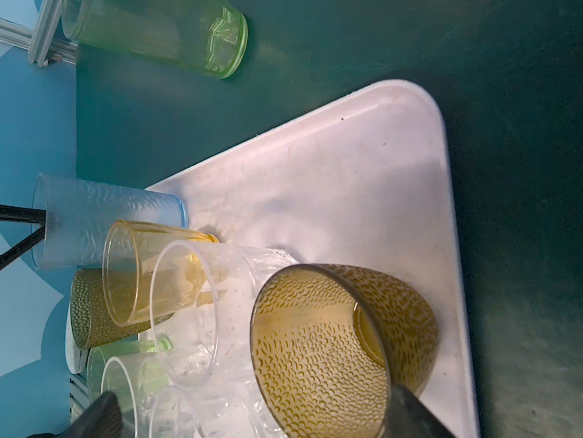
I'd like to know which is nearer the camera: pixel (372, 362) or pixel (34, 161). Pixel (372, 362).
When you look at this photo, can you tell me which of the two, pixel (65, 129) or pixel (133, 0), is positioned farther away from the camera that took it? Pixel (65, 129).
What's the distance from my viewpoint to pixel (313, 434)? ~145 mm.
